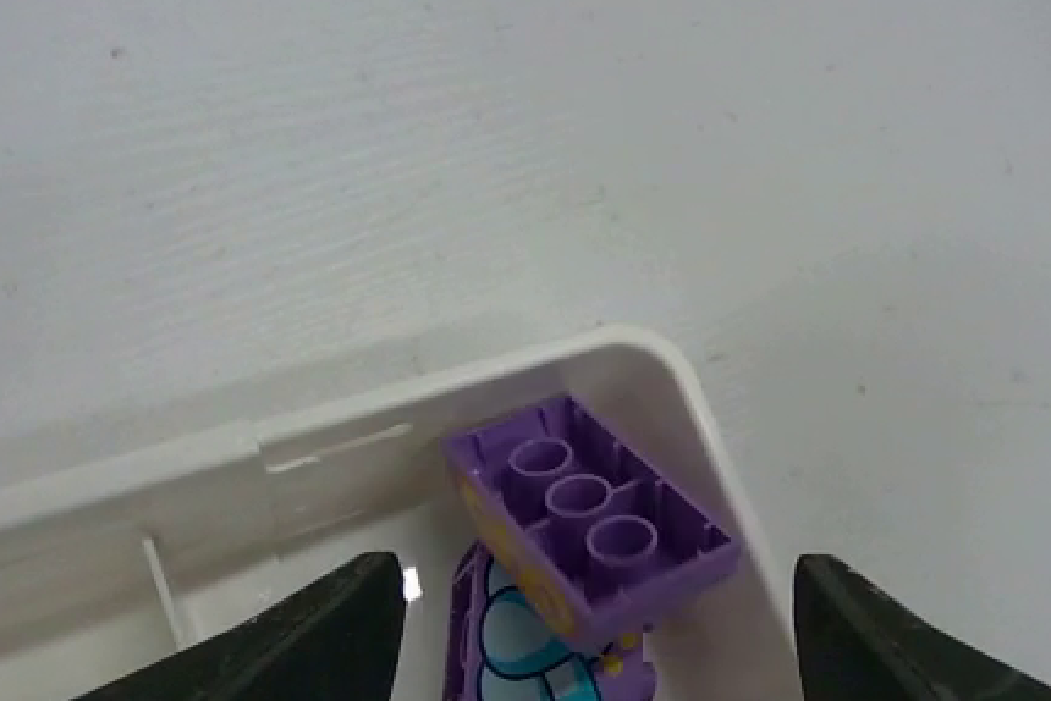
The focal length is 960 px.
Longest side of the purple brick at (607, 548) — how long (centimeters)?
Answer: 5.3 cm
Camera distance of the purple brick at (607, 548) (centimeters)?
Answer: 19.0 cm
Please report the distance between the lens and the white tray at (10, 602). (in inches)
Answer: 7.0 in
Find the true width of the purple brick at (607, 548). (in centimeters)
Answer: 3.4 cm
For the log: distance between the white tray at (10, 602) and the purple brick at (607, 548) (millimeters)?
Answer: 112 mm
